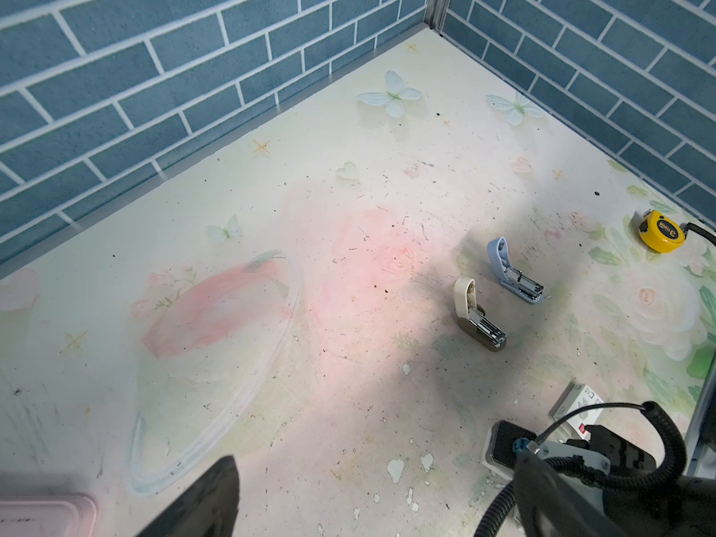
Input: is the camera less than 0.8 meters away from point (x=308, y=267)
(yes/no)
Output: yes
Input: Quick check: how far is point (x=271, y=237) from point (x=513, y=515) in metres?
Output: 0.416 meters
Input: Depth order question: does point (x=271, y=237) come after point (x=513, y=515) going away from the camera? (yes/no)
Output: yes
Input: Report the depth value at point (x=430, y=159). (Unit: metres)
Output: 0.501 meters
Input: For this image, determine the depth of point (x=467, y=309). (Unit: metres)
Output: 0.363 meters
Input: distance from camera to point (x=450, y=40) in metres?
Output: 0.708 meters
